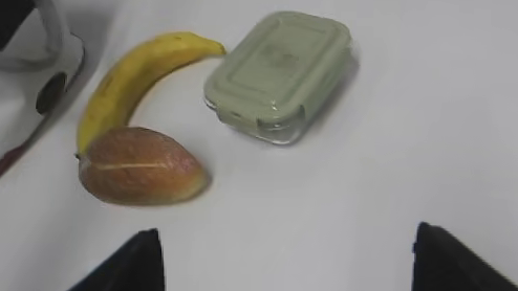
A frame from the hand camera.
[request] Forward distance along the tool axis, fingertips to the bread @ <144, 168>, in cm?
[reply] 28.6 centimeters
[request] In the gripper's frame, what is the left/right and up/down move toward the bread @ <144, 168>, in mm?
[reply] left by 113 millimeters and down by 111 millimeters
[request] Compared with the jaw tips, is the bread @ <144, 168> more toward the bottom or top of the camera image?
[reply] top
